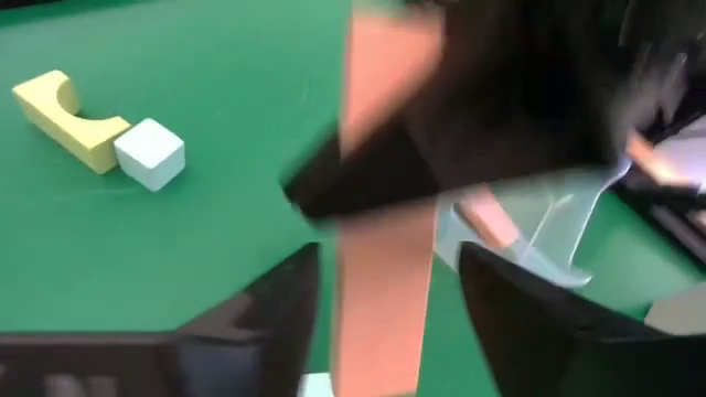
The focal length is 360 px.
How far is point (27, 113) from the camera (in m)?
0.223
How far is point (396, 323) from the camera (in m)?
0.119
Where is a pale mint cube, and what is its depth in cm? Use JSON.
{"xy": [149, 154], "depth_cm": 21.8}
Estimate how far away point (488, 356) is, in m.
0.089
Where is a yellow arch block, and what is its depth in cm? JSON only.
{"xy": [66, 116], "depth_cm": 21.1}
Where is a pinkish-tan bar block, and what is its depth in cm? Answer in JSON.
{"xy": [380, 298], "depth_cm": 11.7}
